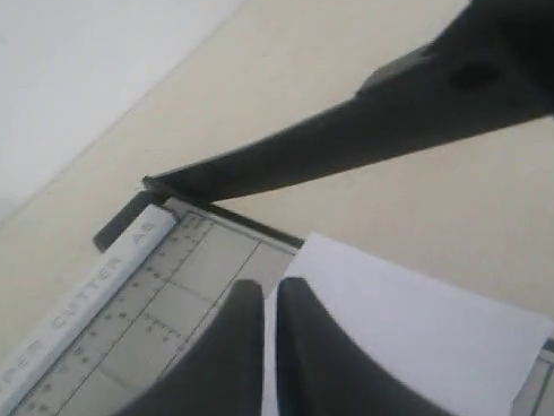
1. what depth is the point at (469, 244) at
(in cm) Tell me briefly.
The depth of the point at (469, 244) is 28.8 cm.
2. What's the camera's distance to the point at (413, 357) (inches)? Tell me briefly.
The estimated depth of the point at (413, 357) from the camera is 8.5 in.
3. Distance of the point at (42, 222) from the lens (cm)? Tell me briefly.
The point at (42, 222) appears at a camera distance of 37.0 cm.
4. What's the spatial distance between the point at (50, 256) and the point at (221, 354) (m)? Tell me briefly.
From the point at (50, 256) to the point at (221, 354) it is 0.295 m.
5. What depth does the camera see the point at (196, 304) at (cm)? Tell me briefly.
The depth of the point at (196, 304) is 25.5 cm.
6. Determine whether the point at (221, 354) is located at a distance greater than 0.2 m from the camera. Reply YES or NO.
NO
